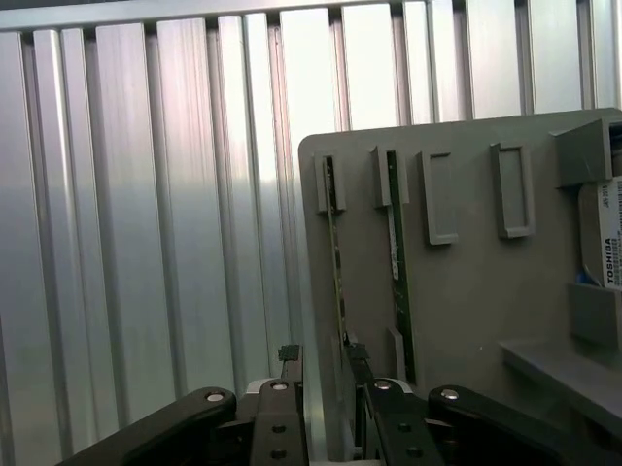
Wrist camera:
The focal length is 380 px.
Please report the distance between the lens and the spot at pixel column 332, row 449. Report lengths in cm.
24.6 centimetres
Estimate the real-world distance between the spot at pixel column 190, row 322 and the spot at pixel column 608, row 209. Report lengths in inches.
10.1 inches
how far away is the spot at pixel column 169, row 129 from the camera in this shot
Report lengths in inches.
9.8 inches
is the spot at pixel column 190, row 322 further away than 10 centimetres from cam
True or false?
true
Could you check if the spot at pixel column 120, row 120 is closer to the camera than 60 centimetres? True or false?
true
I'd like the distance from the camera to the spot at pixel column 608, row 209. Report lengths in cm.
20.8 centimetres
